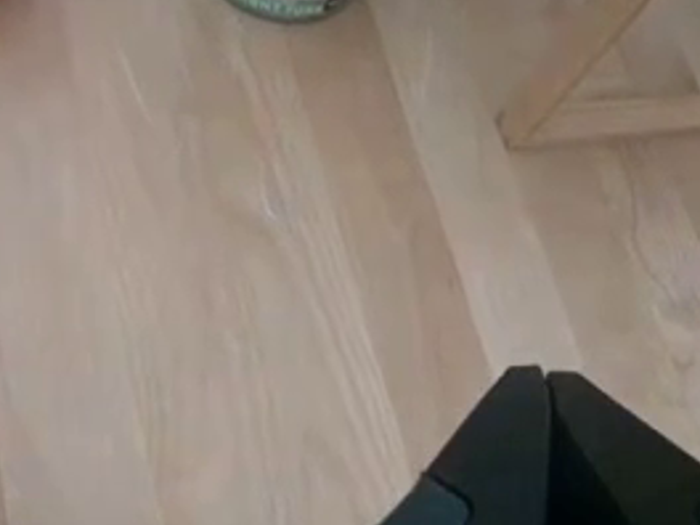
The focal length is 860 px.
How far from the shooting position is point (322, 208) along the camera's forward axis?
375mm

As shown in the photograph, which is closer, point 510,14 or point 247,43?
point 247,43

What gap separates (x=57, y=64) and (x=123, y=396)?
142 millimetres

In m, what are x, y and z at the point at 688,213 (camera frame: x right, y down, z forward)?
(0.178, -0.026, 0.431)

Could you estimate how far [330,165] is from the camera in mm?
385

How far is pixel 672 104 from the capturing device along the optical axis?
44.9 centimetres

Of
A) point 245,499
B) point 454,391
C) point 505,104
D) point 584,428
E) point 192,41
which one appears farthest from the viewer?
point 505,104

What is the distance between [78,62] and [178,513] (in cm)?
18.8

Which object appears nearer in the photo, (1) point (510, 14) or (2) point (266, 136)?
(2) point (266, 136)

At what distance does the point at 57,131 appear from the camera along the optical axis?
357mm

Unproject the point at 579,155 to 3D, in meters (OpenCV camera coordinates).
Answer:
(0.118, -0.055, 0.427)

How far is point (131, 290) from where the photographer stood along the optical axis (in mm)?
339

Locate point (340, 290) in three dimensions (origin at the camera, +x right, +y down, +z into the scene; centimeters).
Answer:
(-0.2, 1.2, 36.2)

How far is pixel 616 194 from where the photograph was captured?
1.387 ft

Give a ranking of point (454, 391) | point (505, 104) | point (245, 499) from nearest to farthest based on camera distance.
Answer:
point (245, 499), point (454, 391), point (505, 104)

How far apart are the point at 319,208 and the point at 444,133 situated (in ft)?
0.254

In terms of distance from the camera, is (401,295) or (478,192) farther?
(478,192)

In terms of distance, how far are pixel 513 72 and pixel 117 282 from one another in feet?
0.732

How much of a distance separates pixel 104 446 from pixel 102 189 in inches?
3.98

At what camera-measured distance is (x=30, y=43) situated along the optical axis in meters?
0.370

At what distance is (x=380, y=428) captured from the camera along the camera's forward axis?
1.121ft

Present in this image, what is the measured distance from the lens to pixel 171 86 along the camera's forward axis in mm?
380

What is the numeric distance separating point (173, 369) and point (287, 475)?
5.8cm
